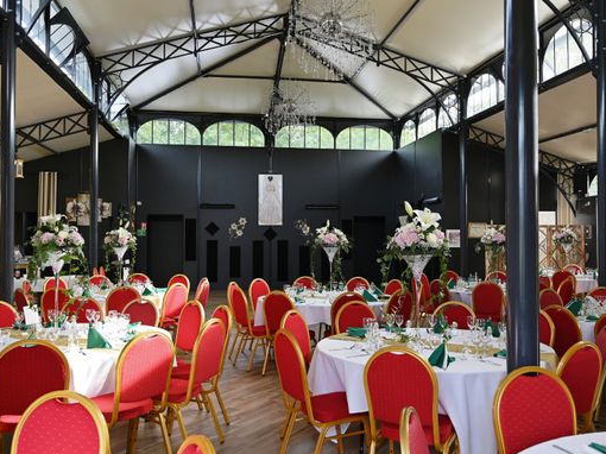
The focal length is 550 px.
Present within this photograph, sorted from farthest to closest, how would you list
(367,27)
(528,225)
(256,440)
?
1. (367,27)
2. (256,440)
3. (528,225)

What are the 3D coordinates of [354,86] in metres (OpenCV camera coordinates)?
(1.58, -4.29, 16.81)

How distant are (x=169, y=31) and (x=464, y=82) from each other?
23.6 feet

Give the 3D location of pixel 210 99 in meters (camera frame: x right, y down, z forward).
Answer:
(-2.81, -3.91, 17.09)

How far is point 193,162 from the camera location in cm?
1785

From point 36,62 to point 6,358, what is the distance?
699cm

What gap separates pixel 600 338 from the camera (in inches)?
153

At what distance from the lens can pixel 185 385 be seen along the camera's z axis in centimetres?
424

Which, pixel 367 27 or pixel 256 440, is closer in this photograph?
pixel 256 440

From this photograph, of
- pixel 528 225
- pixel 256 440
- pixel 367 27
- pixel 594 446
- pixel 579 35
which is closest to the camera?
pixel 594 446

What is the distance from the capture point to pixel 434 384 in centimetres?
299

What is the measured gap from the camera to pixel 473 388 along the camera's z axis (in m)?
3.31

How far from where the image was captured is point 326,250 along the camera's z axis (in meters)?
8.48

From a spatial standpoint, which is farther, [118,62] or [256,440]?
[118,62]

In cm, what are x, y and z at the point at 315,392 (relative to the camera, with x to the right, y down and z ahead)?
(9, 122, 402)

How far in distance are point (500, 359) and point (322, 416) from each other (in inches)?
49.3

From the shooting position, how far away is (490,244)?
406 inches

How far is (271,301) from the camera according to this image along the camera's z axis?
6706mm

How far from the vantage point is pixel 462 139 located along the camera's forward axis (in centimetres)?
1367

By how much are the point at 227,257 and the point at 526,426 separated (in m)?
15.6

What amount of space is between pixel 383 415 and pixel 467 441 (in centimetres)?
55

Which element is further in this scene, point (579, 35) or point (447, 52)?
point (447, 52)

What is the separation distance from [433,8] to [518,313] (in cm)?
915
